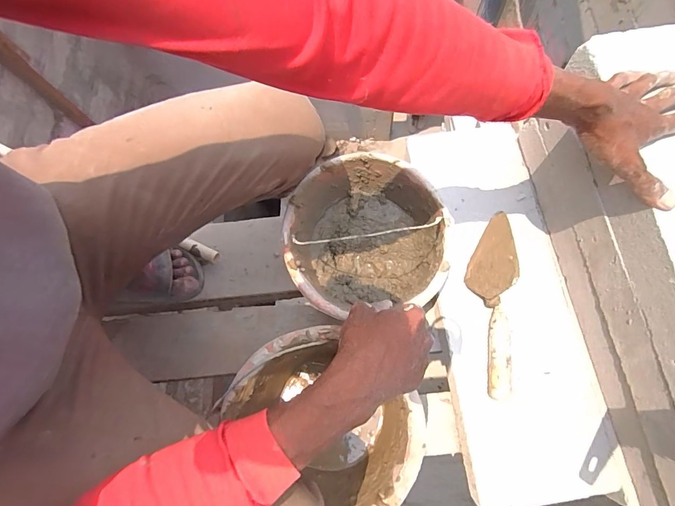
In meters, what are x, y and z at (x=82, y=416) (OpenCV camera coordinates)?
(-0.254, 0.162, 0.409)

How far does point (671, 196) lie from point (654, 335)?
0.160m

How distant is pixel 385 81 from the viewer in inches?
10.31

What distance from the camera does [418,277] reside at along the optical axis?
616 mm

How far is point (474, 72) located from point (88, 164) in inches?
16.50

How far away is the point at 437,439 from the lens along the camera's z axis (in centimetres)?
63.0

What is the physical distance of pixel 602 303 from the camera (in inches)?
19.48

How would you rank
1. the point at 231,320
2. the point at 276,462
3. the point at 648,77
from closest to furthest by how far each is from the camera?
1. the point at 276,462
2. the point at 648,77
3. the point at 231,320

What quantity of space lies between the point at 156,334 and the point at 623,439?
2.444ft

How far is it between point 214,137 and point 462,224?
0.412 m

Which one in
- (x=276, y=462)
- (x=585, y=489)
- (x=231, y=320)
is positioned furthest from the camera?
(x=231, y=320)

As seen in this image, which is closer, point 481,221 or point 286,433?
point 286,433

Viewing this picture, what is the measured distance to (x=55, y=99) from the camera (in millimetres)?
2265

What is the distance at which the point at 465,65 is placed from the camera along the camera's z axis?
0.876 feet

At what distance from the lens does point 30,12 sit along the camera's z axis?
19.1 cm

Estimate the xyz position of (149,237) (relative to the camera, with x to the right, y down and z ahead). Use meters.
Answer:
(-0.225, -0.021, 0.477)

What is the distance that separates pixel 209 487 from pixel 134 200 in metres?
0.308

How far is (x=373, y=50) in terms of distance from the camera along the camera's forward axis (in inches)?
9.68

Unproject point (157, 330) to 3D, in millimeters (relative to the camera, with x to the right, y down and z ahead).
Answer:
(-314, 134, 703)

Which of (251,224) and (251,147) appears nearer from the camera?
(251,147)

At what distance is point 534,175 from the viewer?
2.015ft

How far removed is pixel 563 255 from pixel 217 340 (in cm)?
60.7

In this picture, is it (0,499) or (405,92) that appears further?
(0,499)
